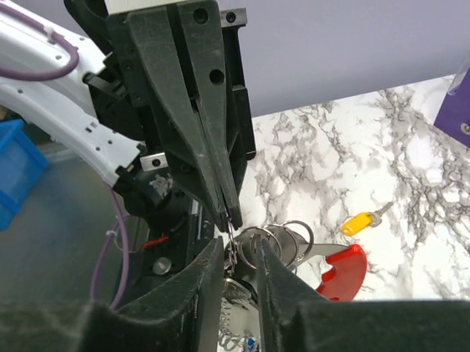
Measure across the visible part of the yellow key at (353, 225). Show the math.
Physical size ≈ 5.2 cm
Opposite edges: (342, 233), (372, 214)
Size in pixels = √((372 - 342)² + (233 - 214)²) = 36 px
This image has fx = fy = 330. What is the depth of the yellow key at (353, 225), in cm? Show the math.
Depth = focal length · physical size / size in pixels = 330 · 5.2 / 36 = 47.7 cm
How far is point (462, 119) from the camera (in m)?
0.504
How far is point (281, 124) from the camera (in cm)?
66.9
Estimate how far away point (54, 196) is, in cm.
69.7
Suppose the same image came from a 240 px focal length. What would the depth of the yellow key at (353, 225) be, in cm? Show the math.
Depth = focal length · physical size / size in pixels = 240 · 5.2 / 36 = 34.7 cm
